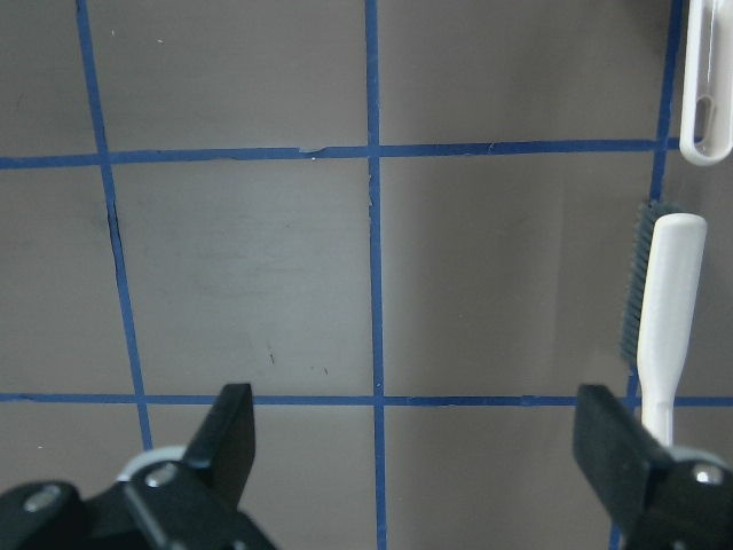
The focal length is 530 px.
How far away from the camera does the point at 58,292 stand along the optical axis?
1.641ft

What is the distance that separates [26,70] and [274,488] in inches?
17.50

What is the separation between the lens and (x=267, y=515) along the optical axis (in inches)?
20.84

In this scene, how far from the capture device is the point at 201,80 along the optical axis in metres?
0.449

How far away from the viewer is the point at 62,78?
45.8 centimetres

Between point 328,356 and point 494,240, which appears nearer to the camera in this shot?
point 494,240

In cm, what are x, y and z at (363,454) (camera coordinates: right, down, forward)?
(-0.8, 17.5, 51.2)

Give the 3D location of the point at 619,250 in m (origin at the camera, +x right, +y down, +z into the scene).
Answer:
(0.216, -0.020, 0.462)

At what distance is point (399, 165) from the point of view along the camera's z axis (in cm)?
45.6

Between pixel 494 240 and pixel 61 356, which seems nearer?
pixel 494 240

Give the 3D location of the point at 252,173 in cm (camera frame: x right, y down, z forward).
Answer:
(-10.4, -8.8, 46.4)

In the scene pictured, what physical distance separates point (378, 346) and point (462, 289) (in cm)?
9.3

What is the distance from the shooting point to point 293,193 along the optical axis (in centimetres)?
46.5

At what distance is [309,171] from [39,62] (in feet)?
0.827

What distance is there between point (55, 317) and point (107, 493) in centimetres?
47.8

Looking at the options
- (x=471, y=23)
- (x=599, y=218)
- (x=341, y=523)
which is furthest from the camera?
(x=341, y=523)

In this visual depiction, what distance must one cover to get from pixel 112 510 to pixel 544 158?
428mm

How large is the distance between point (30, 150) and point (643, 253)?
0.547 m

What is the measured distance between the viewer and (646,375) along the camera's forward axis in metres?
0.428

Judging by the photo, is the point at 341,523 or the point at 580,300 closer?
the point at 580,300

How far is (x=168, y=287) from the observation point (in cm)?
49.3

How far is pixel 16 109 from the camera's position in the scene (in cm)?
46.8

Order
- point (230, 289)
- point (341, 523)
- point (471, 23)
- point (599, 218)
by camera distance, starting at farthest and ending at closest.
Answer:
1. point (341, 523)
2. point (230, 289)
3. point (599, 218)
4. point (471, 23)
